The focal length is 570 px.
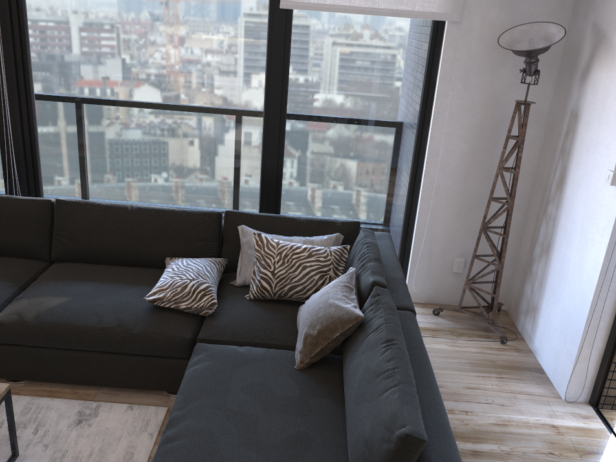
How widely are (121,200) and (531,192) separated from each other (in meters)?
2.64

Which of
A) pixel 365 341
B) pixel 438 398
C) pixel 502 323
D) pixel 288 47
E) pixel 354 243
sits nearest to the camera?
pixel 438 398

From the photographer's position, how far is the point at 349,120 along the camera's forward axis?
3570mm

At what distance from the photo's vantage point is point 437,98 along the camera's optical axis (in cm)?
343

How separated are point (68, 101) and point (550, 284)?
10.1ft

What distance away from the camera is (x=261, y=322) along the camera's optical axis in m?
2.75

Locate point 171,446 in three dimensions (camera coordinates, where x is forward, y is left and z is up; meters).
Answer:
(1.95, 0.47, -0.74)

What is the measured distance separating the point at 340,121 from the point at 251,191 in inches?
28.9

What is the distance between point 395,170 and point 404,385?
2051mm

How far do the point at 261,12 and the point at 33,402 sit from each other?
7.90ft

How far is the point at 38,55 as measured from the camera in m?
3.47

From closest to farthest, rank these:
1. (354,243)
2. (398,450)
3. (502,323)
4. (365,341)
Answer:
(398,450), (365,341), (354,243), (502,323)

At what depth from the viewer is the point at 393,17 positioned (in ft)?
11.0

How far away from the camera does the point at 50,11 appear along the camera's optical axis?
3377 mm

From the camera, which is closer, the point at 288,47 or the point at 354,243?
the point at 354,243

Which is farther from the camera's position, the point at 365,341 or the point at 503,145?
the point at 503,145

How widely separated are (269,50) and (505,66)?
138cm

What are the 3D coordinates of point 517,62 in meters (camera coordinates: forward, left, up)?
(3.35, -1.21, 0.98)

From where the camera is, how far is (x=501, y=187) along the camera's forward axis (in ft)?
11.9

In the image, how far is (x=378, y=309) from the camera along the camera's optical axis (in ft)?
7.69

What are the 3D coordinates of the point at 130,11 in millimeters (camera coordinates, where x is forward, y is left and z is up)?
(3369, 1046, 1289)

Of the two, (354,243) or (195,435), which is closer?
(195,435)

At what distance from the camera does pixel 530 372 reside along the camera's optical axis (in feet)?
10.5
